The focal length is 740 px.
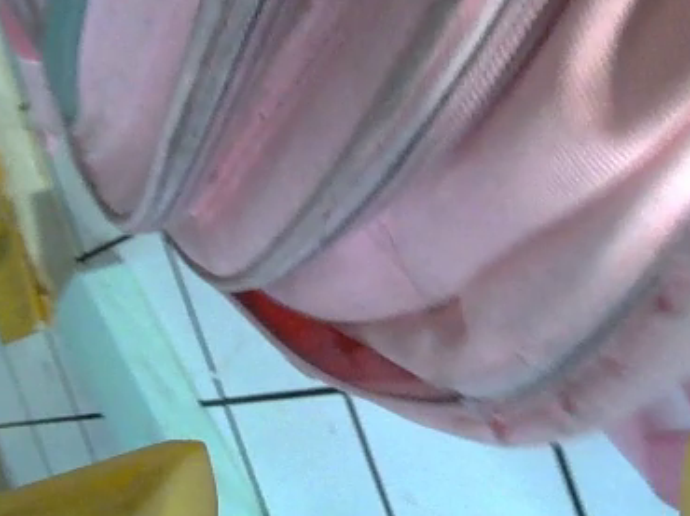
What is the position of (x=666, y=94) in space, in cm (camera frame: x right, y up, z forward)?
(5.2, 2.7, 11.3)

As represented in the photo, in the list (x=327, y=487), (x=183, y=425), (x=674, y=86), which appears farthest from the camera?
(x=183, y=425)

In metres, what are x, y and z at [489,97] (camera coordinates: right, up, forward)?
(0.027, 0.030, 0.133)

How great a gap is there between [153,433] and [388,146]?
1.042 feet

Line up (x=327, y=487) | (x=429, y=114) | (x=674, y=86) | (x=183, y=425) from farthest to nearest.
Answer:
(x=183, y=425) > (x=327, y=487) > (x=429, y=114) > (x=674, y=86)

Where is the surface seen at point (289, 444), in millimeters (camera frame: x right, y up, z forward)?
(-25, -89, 365)

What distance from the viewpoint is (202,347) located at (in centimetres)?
39.9

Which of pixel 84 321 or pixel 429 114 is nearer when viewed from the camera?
pixel 429 114

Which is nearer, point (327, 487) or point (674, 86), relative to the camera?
point (674, 86)

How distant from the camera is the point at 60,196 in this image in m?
0.47

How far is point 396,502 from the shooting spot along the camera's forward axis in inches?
12.60

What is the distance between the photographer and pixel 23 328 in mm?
502

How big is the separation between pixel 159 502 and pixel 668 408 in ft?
0.57

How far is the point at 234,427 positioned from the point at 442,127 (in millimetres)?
293

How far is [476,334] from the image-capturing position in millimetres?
160

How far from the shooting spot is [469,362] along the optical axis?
16.4 cm

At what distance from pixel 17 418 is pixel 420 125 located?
60.0cm

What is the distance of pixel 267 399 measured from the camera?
36.8cm

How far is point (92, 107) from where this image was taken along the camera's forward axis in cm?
23.6

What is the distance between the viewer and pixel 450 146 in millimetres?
142

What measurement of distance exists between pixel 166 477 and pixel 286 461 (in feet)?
0.98

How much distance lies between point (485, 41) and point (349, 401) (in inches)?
8.69

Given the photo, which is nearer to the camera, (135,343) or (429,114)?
(429,114)
